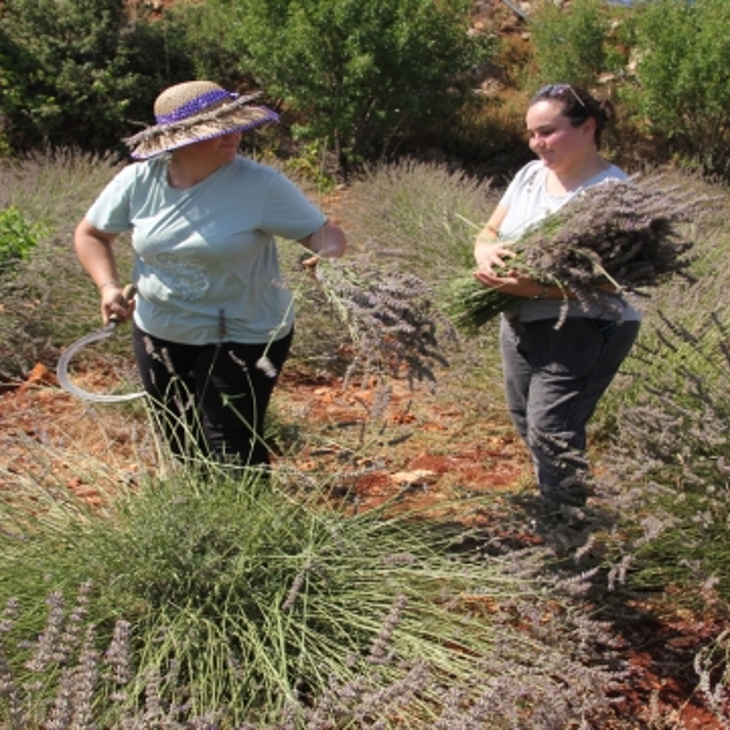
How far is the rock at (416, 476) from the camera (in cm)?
413.7
